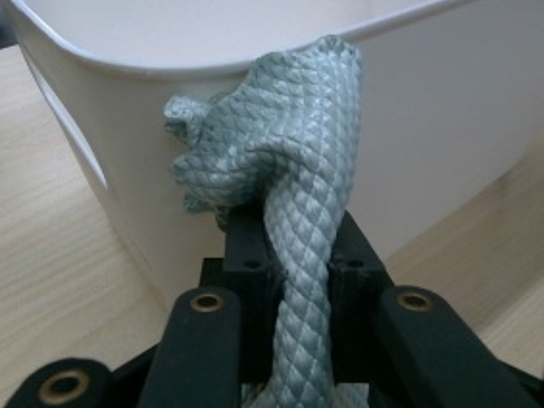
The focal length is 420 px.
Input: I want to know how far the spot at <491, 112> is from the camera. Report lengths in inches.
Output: 8
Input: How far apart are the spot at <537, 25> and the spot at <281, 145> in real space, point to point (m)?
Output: 0.15
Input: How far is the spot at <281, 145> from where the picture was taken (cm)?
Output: 8
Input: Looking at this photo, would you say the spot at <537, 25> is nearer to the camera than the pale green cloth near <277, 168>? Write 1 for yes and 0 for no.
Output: 0
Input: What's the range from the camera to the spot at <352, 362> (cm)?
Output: 8
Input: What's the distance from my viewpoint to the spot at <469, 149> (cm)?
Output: 21
